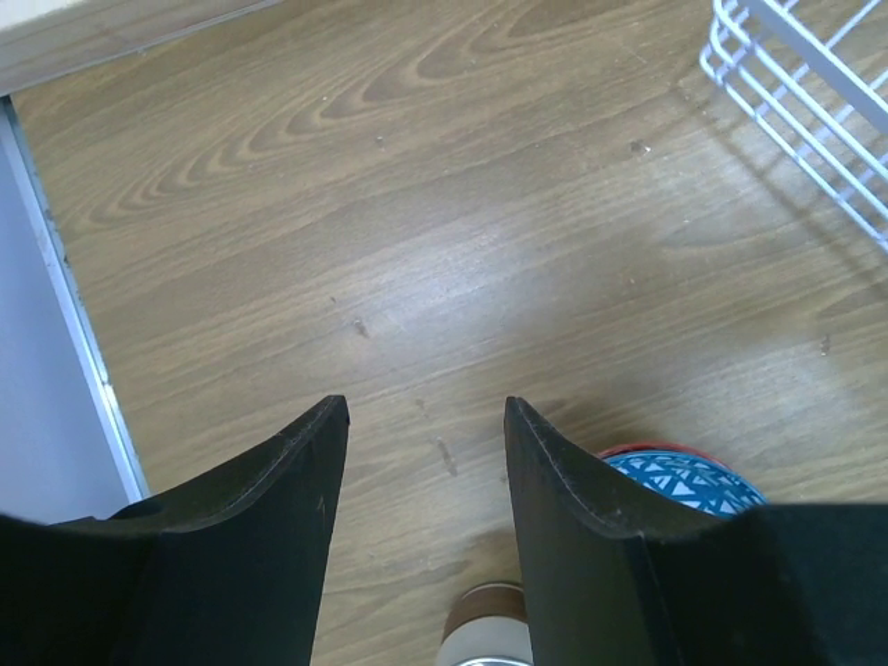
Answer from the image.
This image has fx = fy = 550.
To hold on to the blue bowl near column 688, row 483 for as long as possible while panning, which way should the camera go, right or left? right
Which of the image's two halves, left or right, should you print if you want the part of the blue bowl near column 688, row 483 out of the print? left
